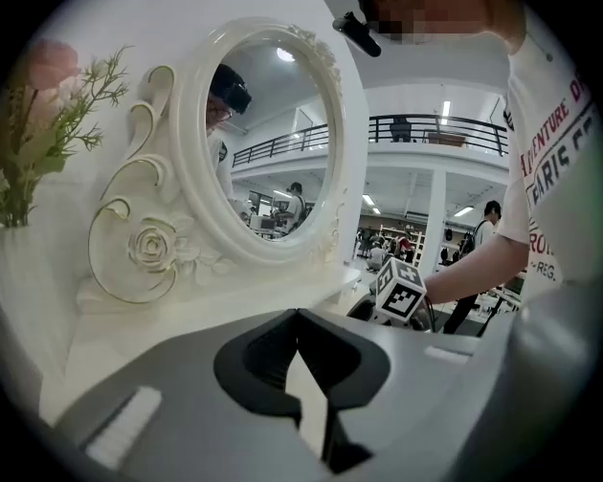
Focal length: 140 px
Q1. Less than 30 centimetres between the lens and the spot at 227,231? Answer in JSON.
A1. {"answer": true}

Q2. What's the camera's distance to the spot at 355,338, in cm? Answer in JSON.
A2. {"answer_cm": 6.3}

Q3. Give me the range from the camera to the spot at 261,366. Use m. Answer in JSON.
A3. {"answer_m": 0.063}

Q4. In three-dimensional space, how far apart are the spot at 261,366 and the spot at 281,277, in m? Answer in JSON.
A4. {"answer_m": 0.294}

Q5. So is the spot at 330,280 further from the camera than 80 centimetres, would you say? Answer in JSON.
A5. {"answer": false}

